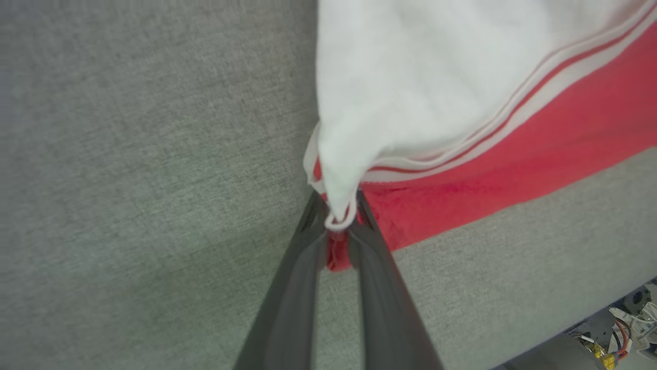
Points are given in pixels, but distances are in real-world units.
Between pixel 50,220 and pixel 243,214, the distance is 69 millimeters.
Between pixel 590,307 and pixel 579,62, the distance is 148 millimeters.
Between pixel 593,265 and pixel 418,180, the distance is 133 millimeters.
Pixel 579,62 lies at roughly 96 millimeters from the camera.
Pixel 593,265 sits 135 millimeters from the camera.
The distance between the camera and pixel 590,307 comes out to 143 millimeters.
